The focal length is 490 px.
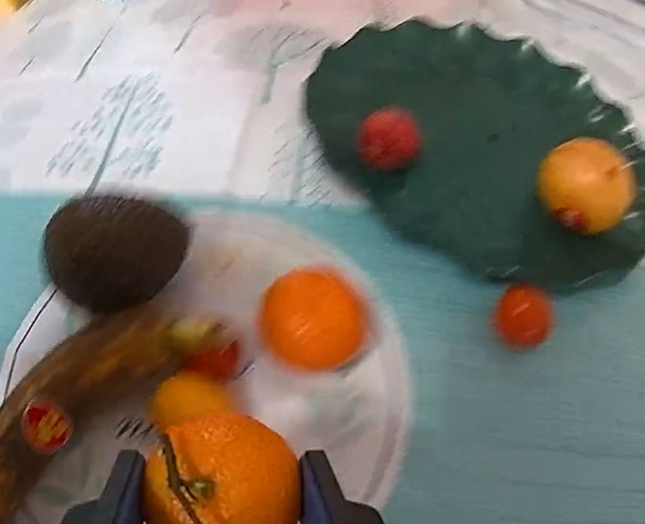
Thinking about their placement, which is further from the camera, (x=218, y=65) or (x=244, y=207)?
(x=218, y=65)

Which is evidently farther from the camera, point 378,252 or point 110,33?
point 110,33

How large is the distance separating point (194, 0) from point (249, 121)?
0.22m

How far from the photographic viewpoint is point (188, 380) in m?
0.18

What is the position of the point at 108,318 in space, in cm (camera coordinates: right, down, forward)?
(-9.0, 2.3, 19.1)

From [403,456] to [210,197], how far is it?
0.17 metres

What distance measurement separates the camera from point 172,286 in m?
0.24

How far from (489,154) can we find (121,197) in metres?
0.22

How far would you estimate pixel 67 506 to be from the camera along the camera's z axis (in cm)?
17.3

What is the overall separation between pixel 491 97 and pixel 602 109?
8.9 cm

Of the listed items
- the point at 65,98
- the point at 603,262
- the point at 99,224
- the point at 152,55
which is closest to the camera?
the point at 99,224

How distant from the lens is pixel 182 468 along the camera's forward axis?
3.77 inches

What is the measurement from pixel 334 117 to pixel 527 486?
0.734 feet

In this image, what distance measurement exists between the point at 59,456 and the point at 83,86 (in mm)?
294

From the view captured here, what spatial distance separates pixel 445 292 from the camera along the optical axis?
24.1cm

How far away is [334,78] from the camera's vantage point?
1.007ft

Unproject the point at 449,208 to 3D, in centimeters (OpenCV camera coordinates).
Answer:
(7.1, -3.1, 26.4)

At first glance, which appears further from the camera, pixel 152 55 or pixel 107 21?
pixel 107 21

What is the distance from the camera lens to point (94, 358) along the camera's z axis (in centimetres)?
17.7

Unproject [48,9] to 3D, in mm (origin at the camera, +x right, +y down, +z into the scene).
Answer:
(-298, -316, 452)

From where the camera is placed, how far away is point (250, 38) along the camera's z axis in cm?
37.4

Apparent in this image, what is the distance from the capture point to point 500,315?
21.9 centimetres

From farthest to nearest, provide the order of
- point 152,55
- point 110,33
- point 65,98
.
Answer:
point 110,33
point 152,55
point 65,98
